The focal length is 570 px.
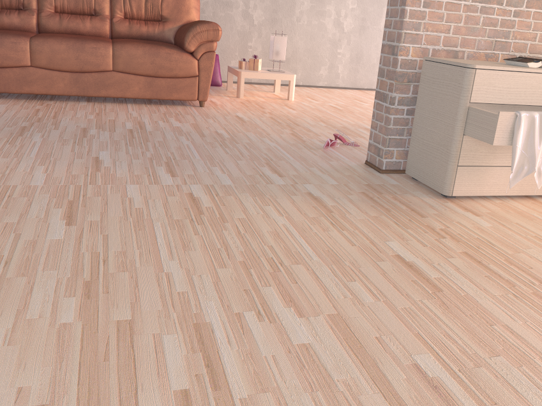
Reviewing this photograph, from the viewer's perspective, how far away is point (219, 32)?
14.4 ft

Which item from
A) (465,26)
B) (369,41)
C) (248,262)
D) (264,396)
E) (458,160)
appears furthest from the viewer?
(369,41)

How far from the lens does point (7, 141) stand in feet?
9.85

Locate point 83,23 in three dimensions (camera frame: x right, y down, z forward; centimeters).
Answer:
(-152, -146, 467)

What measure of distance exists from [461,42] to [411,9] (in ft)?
1.10

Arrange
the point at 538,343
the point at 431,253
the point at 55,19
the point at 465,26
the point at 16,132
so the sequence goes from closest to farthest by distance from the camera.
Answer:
the point at 538,343 → the point at 431,253 → the point at 465,26 → the point at 16,132 → the point at 55,19

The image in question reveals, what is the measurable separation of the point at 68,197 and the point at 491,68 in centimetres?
185

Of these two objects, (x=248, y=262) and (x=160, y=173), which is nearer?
(x=248, y=262)

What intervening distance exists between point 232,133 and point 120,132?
70 centimetres

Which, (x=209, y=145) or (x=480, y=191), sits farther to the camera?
(x=209, y=145)

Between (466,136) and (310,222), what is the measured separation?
89cm

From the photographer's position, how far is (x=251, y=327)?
1.41m

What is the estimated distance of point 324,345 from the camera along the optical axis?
1348 mm

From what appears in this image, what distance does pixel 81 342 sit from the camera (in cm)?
129

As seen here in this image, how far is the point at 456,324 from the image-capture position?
58.7 inches

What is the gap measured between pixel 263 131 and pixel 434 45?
4.41 feet

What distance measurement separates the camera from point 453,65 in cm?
253

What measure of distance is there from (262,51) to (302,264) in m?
4.86

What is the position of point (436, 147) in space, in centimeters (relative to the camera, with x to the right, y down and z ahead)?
(79, -26, 267)

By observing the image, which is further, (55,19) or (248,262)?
(55,19)

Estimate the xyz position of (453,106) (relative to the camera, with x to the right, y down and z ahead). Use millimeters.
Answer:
(821, -433, 2532)

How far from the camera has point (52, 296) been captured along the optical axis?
1486 mm

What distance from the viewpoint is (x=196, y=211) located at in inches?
86.5
